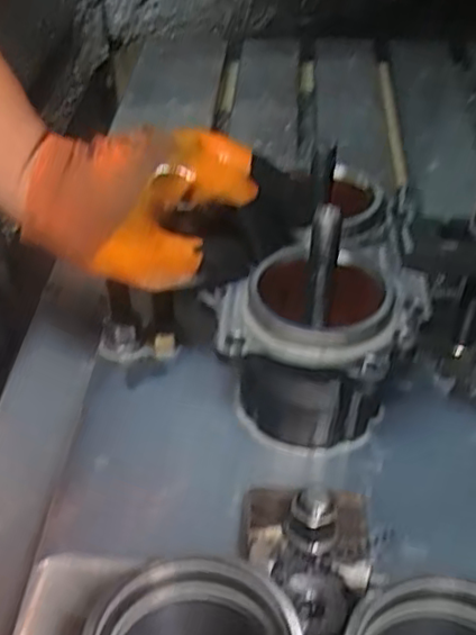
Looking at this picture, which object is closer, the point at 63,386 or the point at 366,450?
the point at 366,450

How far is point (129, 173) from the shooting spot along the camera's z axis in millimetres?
405

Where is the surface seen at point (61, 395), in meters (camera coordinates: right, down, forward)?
(-0.140, 0.062, 0.565)

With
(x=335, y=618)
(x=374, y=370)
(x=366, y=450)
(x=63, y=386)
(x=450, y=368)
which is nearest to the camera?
(x=335, y=618)

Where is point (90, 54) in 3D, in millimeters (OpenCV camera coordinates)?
(-282, -490, 1435)

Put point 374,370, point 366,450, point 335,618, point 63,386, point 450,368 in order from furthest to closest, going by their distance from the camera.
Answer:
point 63,386
point 450,368
point 366,450
point 374,370
point 335,618

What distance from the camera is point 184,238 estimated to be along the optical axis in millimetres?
419

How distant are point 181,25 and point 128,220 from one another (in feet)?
3.879

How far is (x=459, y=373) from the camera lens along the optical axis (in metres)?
0.498

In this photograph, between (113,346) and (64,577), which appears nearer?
(64,577)

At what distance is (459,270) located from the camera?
44.9cm

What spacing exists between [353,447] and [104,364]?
183 mm

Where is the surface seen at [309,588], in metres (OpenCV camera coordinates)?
(0.036, 0.137, 0.358)

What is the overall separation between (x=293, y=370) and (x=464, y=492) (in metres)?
0.126

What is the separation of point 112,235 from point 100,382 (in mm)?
130

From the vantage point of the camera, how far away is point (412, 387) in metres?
0.491

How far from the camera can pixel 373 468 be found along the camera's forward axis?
0.438m

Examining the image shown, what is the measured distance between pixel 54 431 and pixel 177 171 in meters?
0.231

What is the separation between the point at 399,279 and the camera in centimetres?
44.5

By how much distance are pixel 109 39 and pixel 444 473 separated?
1.253m

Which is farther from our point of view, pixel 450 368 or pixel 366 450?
pixel 450 368

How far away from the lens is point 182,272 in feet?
1.391

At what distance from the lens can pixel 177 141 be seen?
421 millimetres
